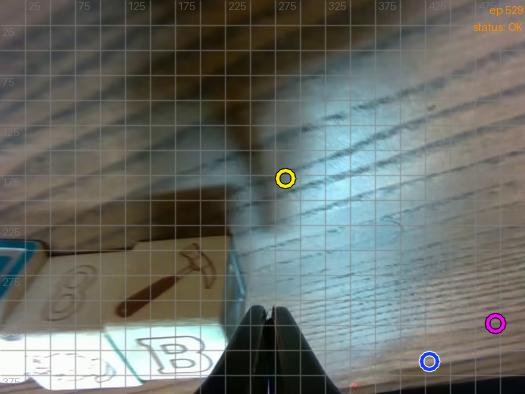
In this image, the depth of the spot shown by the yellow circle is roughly 9.6 cm.
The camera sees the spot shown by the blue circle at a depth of 15.3 cm.
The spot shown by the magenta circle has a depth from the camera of 13.5 cm.
